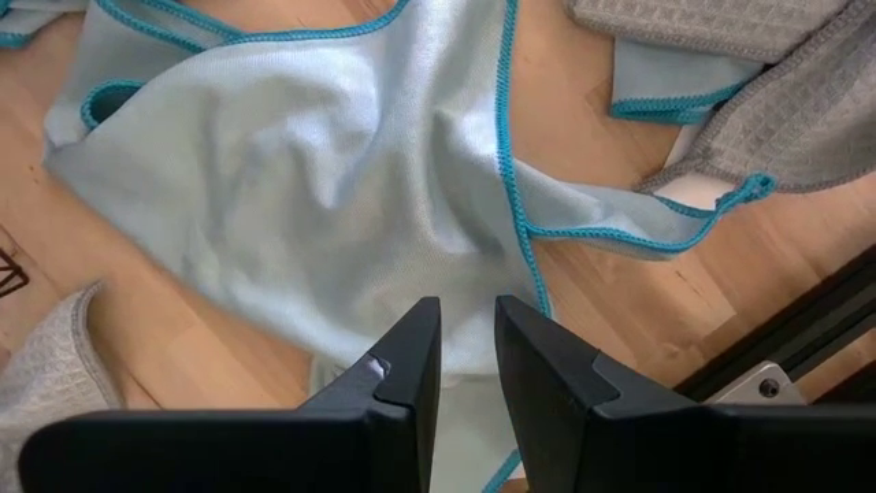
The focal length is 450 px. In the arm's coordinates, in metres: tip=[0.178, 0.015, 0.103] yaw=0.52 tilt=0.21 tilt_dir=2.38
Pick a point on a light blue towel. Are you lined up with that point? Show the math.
Light blue towel: pixel (316, 180)
Where the gripper would land: (473, 255)
Offset right in the image ≈ -0.067 m
Offset up in the image ≈ 0.032 m
Image right, in the arm's axes = (cos(yaw), sin(yaw)) = (cos(0.52), sin(0.52)) = (0.868, 0.497)
Image up, in the arm's axes = (-sin(yaw), cos(yaw)) = (-0.497, 0.868)
Move = offset right · image right + offset up · image up = -0.067 · (0.868, 0.497) + 0.032 · (-0.497, 0.868) = (-0.074, -0.006) m
New position = tip + move = (0.178, 0.015) + (-0.074, -0.006) = (0.104, 0.009) m
Distance to move = √((-0.074)² + (-0.006)²) = 0.074 m
Lined up (within 0.02 m)? 0.074 ≥ 0.02, so no
